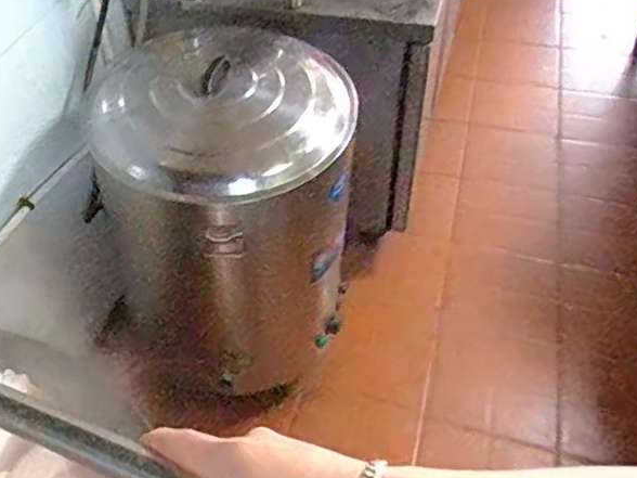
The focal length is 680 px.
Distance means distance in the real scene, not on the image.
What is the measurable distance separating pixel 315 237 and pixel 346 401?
55.4 centimetres

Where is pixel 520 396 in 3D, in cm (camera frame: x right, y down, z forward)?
(51.5, 40.5, 188.8)

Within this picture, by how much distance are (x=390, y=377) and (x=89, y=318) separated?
0.82 metres

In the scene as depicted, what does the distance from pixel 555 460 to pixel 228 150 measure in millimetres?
1098

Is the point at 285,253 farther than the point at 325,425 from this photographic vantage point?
No

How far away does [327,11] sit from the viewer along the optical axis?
163.2 cm

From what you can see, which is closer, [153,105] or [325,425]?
[153,105]

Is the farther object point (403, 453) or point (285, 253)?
point (403, 453)

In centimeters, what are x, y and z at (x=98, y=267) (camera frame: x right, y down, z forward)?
(-51.2, 6.6, 153.3)

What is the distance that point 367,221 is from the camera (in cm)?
198.5

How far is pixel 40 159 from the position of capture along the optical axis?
1.40 meters

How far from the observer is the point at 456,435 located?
1.87m

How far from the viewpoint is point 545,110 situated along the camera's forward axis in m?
2.73

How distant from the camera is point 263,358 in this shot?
1.65 meters

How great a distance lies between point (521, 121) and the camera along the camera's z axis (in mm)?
2817

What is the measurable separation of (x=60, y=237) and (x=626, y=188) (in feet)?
4.89

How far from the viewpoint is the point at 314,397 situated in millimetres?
1788

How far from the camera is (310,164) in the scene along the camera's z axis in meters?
1.25

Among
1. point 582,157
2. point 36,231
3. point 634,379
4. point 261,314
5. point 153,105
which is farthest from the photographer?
point 582,157

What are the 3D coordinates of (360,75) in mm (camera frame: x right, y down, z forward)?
(100, -414, 1723)

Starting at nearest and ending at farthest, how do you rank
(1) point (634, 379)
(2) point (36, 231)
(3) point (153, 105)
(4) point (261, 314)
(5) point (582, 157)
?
(3) point (153, 105)
(2) point (36, 231)
(4) point (261, 314)
(1) point (634, 379)
(5) point (582, 157)

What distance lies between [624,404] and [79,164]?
4.709 ft

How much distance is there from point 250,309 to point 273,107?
51.0 cm
